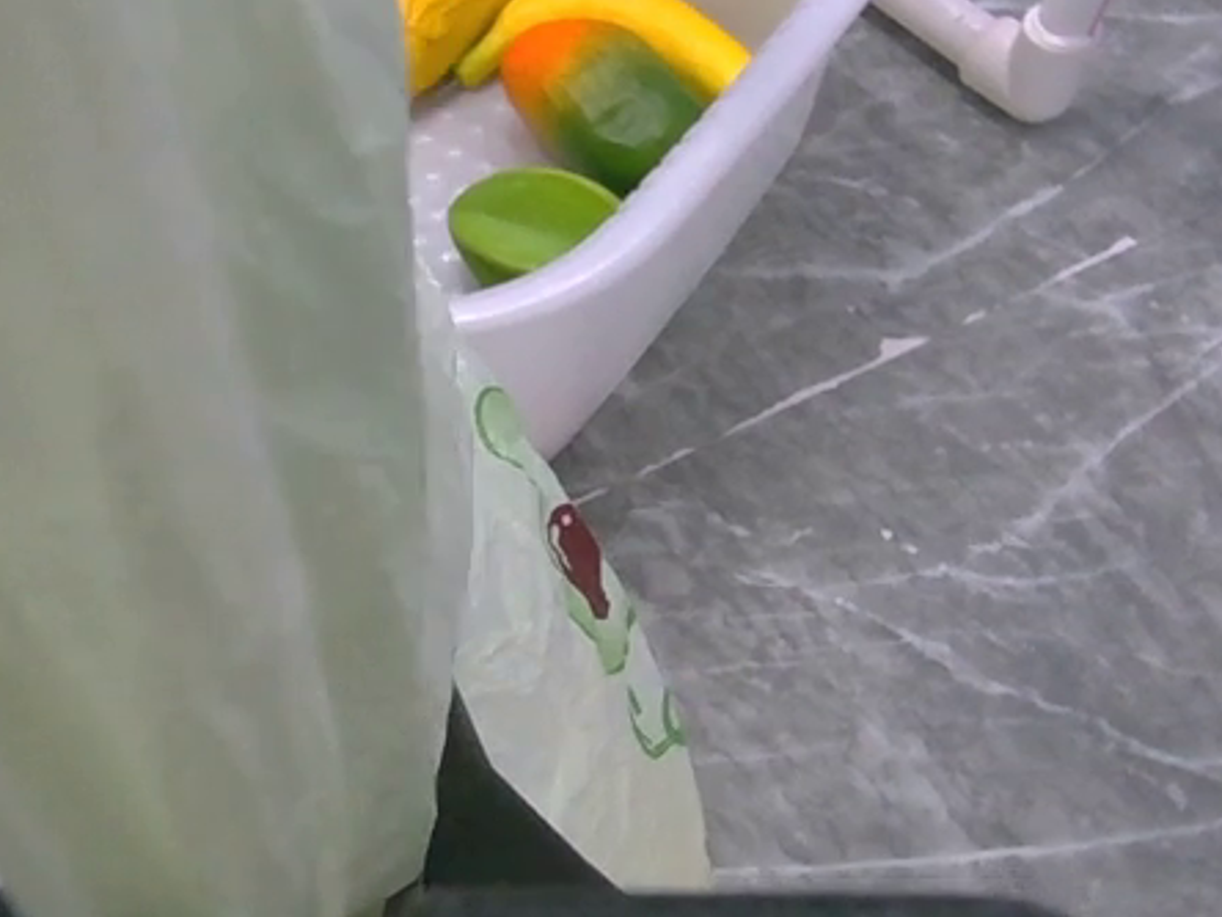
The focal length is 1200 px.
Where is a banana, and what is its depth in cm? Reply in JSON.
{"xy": [609, 15], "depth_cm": 55.2}
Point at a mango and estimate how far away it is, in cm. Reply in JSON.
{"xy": [609, 100], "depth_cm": 51.6}
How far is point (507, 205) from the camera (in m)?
0.499
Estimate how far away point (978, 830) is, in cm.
40.4
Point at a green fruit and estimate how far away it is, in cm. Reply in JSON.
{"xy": [529, 218], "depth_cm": 49.3}
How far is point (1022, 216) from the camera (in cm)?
53.2
